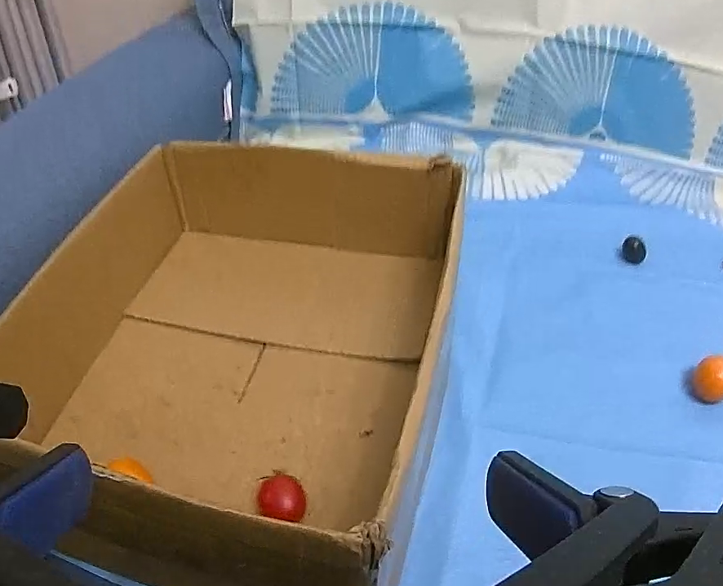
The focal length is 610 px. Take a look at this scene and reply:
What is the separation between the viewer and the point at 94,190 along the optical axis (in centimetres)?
52.2

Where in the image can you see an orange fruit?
(130, 469)

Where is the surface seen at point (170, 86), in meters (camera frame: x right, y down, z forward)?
(-0.221, -0.247, 0.672)

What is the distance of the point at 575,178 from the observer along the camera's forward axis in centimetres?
69.5

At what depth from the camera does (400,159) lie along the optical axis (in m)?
0.507

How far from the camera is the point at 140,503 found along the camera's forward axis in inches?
10.91

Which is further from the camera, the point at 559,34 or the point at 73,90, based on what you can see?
the point at 559,34

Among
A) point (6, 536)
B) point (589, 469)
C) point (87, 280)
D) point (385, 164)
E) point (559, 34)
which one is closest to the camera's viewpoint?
point (6, 536)

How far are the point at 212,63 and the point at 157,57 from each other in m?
0.077

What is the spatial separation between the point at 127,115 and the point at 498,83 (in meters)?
0.447

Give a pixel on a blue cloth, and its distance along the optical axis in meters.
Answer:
(582, 383), 0.473 meters

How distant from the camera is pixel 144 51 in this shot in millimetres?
712

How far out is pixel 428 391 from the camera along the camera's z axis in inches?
12.57

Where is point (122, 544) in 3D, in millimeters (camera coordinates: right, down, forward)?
(-138, 150, 320)

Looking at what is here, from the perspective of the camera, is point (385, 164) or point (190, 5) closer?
point (385, 164)

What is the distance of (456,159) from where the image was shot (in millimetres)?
746

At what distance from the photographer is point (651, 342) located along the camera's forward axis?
49.9 cm

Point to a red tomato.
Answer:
[281,497]

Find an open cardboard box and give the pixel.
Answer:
(439, 334)

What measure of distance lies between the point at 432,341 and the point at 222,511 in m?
0.148

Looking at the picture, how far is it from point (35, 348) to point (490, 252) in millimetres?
430
